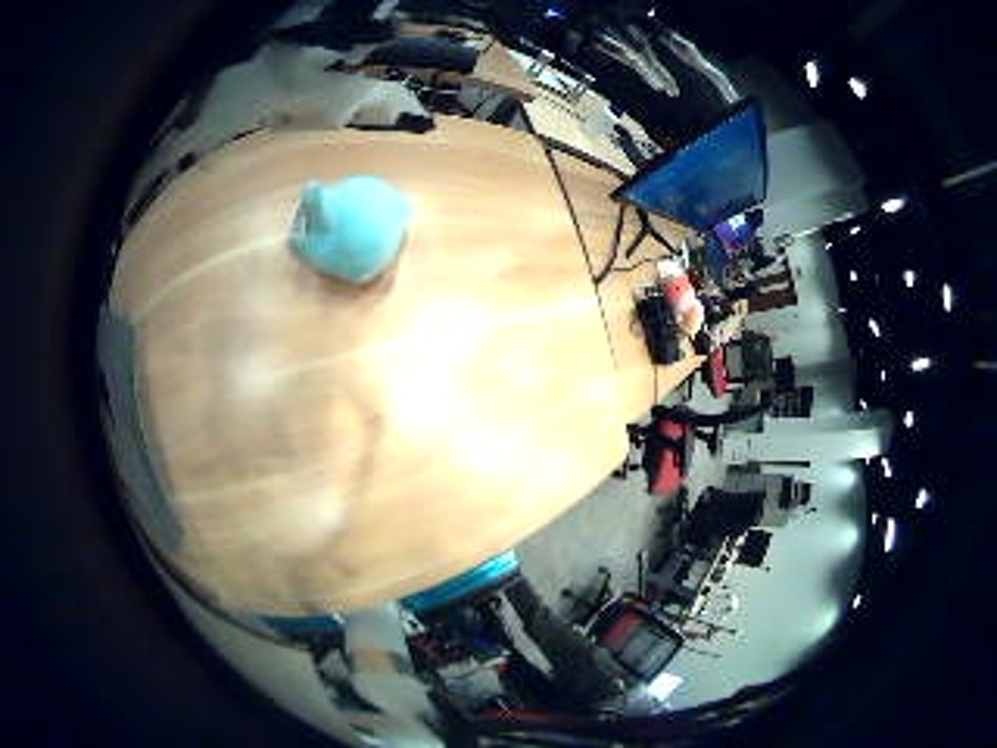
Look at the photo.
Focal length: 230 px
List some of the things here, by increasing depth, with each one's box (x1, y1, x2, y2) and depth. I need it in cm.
light blue plush toy: [290, 175, 411, 284], 16.2 cm
black electronic device: [636, 290, 682, 365], 54.6 cm
red and white object: [657, 259, 704, 337], 61.2 cm
red office chair: [642, 415, 695, 496], 95.1 cm
red office chair: [701, 346, 729, 399], 164.0 cm

